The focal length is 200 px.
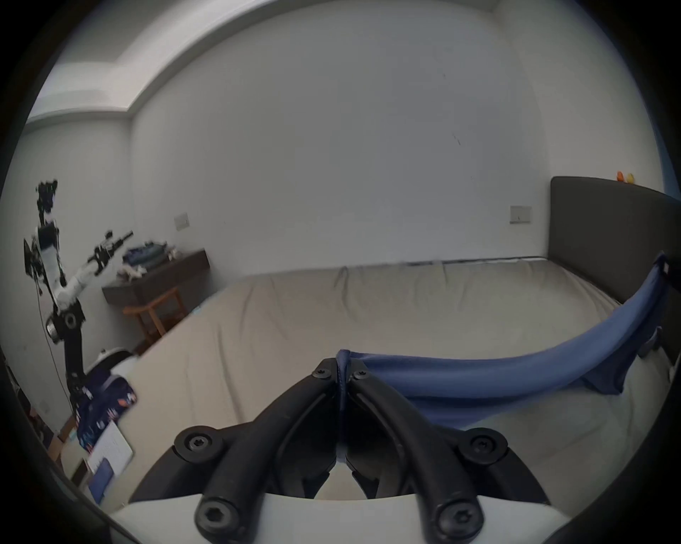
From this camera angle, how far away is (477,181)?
2.602ft

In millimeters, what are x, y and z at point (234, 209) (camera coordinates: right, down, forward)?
(-627, -376, 1045)

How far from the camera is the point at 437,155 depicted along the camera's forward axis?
78.8cm

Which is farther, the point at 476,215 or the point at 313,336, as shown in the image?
the point at 476,215

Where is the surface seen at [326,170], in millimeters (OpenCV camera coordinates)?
(-72, -500, 902)

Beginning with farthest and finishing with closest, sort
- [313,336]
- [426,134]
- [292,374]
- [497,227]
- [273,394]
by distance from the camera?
[497,227]
[426,134]
[313,336]
[292,374]
[273,394]

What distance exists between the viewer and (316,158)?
886mm

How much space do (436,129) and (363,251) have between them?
73.3 cm

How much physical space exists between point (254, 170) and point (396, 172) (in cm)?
74.5

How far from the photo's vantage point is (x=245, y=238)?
1.11m

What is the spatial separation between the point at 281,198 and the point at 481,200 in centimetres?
103.6

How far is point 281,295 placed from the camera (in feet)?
2.84

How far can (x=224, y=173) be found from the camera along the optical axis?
96.7cm

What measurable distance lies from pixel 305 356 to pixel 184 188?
1368mm

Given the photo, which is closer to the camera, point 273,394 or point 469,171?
point 273,394

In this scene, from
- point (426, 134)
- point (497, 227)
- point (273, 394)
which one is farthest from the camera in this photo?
point (497, 227)

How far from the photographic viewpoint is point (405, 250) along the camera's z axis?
3.259 ft

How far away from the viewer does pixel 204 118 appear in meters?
0.83

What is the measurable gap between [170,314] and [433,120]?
6.253 ft

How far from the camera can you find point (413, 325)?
0.56 m

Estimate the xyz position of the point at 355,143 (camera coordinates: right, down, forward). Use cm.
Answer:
(7.1, -61.5, 83.2)

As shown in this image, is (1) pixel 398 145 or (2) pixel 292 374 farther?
(1) pixel 398 145

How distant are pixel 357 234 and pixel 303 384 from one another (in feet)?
3.14
